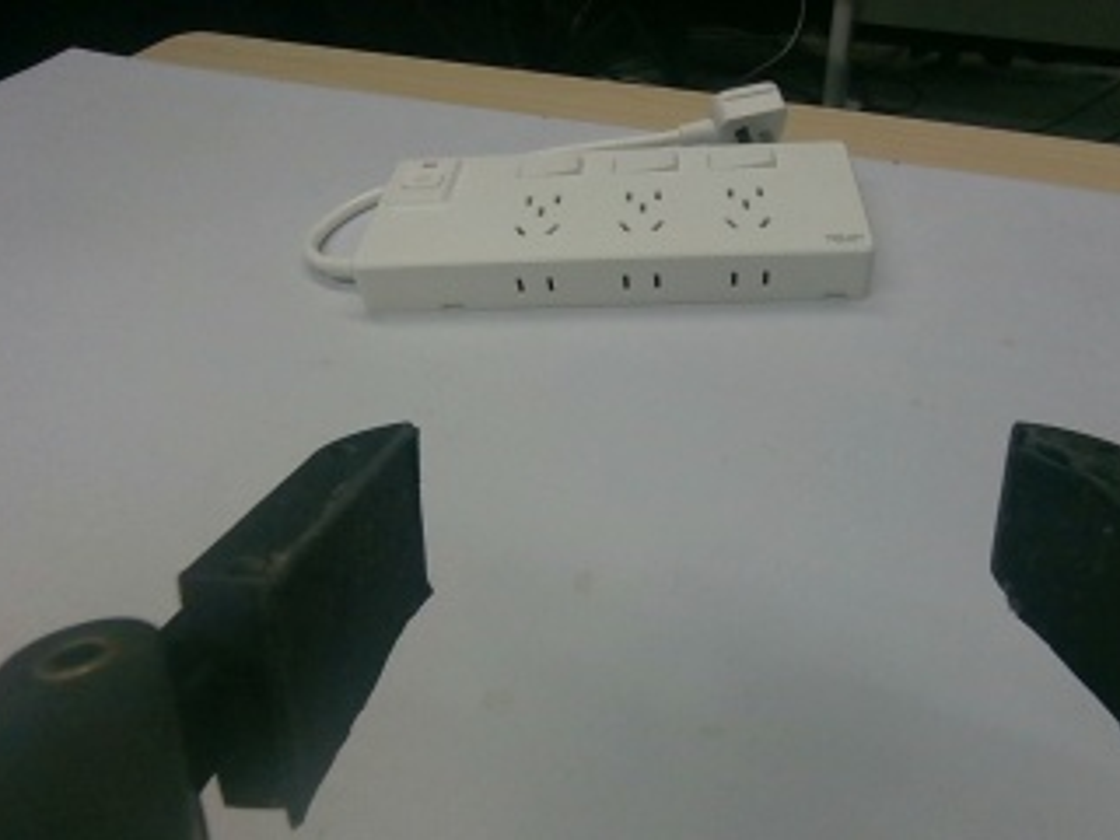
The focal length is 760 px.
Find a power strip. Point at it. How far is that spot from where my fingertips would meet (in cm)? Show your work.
Where the fingertips would meet: at (699, 463), depth ≈ 11.2 cm
Power strip: at (684, 222), depth ≈ 31.6 cm
Forward = object depth − fingertip depth = 31.6 − 11.2 = 20.4 cm
Right of the fingertips ≈ 1.0 cm
Down from the fingertips ≈ -8.8 cm
Total distance = √(forward² + right² + down²) = √(20.4² + 1.0² + (-8.8)²) = 22.2 cm
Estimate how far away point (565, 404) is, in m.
0.284
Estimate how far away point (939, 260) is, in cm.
32.9
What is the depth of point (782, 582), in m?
0.228
